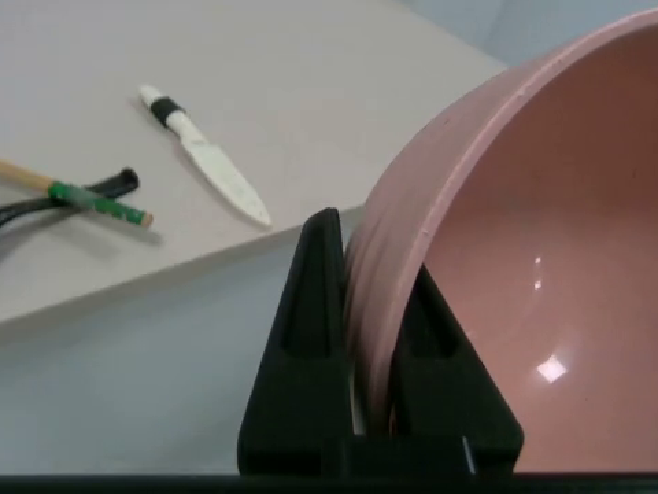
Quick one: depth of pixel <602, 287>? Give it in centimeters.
16cm, roughly.
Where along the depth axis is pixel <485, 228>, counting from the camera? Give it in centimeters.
It's about 15cm away.
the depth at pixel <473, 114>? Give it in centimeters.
Depth: 8cm.
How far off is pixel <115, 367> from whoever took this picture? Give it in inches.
Its depth is about 14in.
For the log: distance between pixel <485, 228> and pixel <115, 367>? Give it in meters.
Approximately 0.31m.
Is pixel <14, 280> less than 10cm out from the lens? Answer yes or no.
No.
